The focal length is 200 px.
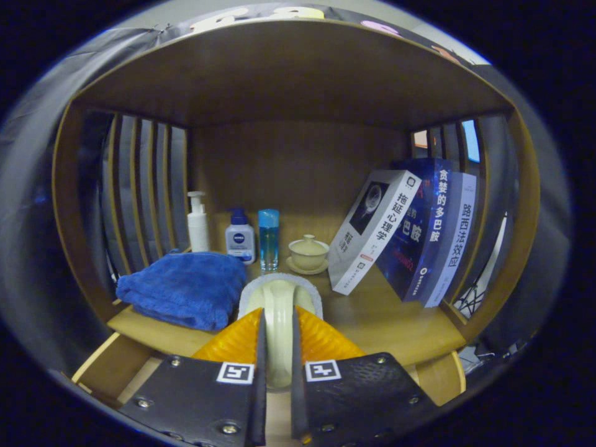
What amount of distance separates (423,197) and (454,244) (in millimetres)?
95

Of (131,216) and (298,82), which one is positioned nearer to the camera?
(298,82)

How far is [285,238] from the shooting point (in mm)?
481

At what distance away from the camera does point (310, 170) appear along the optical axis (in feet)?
1.440

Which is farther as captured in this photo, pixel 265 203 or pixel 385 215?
pixel 265 203

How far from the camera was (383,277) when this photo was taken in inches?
15.37

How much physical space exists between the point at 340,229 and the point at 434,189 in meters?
0.247

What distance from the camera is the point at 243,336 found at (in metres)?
0.094

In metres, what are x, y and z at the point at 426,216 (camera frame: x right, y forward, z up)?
(0.192, 0.261, 0.014)

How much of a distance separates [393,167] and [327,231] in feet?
0.738

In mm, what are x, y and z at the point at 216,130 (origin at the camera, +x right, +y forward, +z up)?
(-188, 409, 259)

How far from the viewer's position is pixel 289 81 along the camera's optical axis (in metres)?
0.213

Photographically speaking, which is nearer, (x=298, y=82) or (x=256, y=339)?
(x=256, y=339)

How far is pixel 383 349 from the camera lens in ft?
0.640

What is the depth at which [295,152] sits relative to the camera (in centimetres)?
42.8

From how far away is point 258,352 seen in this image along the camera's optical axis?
0.079 meters

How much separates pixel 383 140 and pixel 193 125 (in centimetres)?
44.6

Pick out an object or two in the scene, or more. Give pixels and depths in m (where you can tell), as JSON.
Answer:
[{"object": "folded blue towel", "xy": [185, 288], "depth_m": 0.221}, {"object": "lidded tea cup", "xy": [308, 253], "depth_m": 0.369}, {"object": "blue glass tube", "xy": [269, 231]}, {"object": "blue cap", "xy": [238, 217], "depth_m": 0.397}, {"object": "wooden countertop", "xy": [386, 323], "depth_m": 0.249}, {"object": "white pump bottle", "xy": [198, 222], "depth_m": 0.387}]
